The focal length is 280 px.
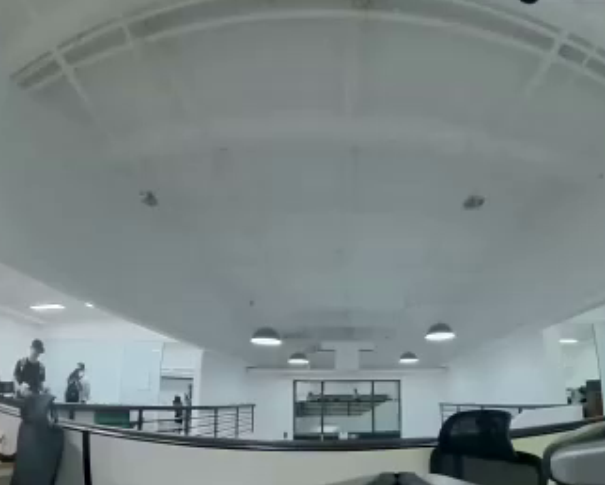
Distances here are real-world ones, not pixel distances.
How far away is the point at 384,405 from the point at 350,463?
6817mm

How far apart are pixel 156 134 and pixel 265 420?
710.3 cm

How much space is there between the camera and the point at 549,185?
264.8cm

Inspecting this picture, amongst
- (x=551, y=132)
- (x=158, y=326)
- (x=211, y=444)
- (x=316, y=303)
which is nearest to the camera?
(x=211, y=444)

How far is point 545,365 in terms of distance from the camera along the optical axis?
295.6cm

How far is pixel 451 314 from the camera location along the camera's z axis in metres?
5.35

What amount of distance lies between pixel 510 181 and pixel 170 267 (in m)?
4.73

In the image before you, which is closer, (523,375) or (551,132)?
(551,132)

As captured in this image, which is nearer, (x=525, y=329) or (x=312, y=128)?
(x=312, y=128)

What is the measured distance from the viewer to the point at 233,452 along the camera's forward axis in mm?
1011

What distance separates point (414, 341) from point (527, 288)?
3.87 metres

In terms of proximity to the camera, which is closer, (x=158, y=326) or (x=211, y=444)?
(x=211, y=444)

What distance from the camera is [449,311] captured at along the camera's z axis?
529.6cm

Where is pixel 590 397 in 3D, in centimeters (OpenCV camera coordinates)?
(322.6, 156.5, 175.9)

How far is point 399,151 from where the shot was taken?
291.8 centimetres

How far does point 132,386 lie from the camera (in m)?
5.36

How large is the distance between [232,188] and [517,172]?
3302mm

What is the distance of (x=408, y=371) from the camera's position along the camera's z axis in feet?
21.89

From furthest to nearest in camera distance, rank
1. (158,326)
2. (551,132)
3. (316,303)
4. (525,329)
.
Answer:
1. (316,303)
2. (158,326)
3. (525,329)
4. (551,132)

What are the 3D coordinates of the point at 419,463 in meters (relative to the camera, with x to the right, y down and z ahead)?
(0.445, 0.902, 0.851)

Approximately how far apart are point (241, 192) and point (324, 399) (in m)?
6.06

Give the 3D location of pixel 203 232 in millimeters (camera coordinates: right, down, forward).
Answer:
(-1400, -177, 4265)

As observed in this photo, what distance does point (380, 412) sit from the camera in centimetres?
640.7
